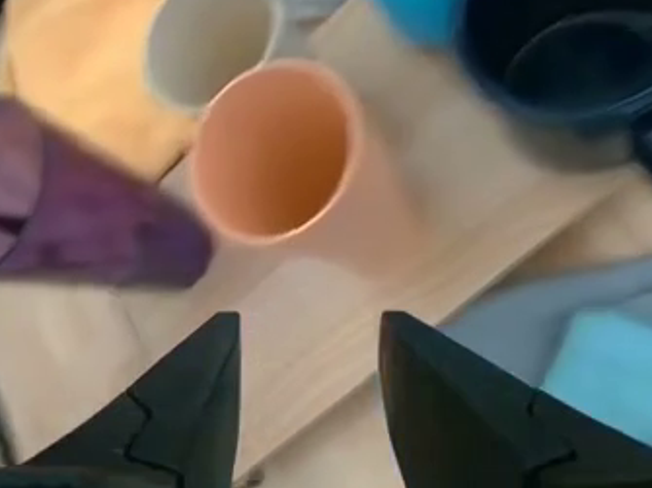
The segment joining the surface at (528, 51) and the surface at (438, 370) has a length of 307 mm.
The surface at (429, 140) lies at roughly 369 mm from the camera.
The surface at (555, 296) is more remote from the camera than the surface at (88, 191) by 66 mm.
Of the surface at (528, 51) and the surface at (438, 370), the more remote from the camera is the surface at (528, 51).
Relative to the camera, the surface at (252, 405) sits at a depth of 376 mm.
